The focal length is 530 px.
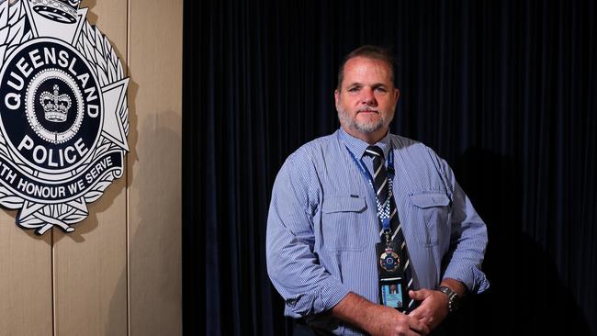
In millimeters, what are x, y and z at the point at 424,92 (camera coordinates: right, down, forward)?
(623, -374, 2596)

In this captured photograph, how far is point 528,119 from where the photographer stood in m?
2.44

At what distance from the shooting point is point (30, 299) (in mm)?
1753

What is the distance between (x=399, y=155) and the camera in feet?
6.35

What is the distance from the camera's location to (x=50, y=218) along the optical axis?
5.86 ft

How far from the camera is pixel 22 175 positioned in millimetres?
1707

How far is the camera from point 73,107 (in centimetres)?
186

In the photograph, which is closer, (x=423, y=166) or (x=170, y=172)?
(x=423, y=166)

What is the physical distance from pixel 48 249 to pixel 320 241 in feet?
3.05

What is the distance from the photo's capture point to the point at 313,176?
1.79 metres

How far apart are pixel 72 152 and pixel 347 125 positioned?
0.98 meters

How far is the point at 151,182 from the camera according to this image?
7.37 ft

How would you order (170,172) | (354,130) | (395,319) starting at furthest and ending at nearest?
(170,172), (354,130), (395,319)

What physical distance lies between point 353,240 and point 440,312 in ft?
1.21

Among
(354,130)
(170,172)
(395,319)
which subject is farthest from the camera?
(170,172)

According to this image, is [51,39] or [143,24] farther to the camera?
[143,24]

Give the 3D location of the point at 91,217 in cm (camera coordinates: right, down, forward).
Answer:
(-77, 18, 196)

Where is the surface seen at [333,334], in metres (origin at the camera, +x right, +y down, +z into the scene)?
(0.12, 0.55, 1.73)

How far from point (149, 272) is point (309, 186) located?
0.92 m

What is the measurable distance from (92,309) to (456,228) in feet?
4.62

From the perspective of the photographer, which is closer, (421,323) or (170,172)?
(421,323)

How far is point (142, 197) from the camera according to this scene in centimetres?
220

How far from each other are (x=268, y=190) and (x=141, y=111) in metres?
0.79
